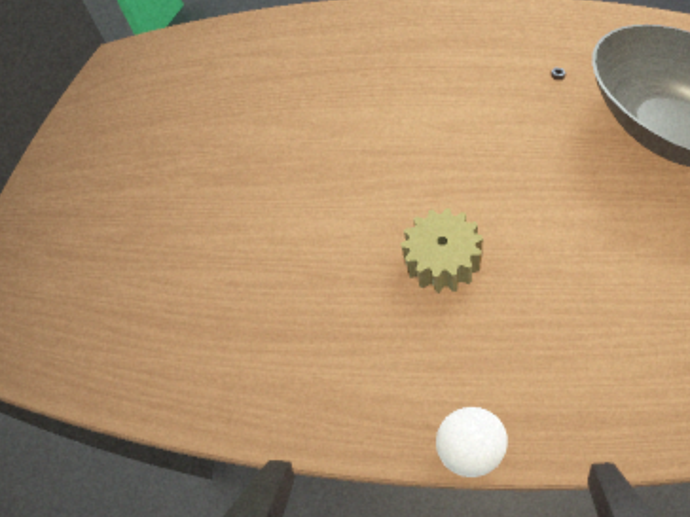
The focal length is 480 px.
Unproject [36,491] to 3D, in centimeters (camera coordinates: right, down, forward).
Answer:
(-95.5, 65.9, 110.9)

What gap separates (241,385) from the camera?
1.031 feet

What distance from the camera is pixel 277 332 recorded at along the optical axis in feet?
1.08

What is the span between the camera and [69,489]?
1.09 meters

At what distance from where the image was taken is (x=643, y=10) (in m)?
0.45

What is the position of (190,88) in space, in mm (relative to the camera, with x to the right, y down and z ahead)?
(-187, -196, 518)

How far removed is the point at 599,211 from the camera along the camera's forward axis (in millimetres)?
320

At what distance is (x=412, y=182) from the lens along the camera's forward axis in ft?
1.22

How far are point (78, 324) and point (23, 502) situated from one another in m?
1.24

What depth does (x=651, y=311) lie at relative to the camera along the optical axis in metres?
0.27

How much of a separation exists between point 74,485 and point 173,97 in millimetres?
1143

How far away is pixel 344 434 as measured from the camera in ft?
0.92

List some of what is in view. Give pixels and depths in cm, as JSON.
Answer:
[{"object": "bowl", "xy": [687, 97], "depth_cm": 35.5}, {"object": "gear", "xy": [442, 250], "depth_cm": 30.6}, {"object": "ball", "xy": [471, 442], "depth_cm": 22.5}]
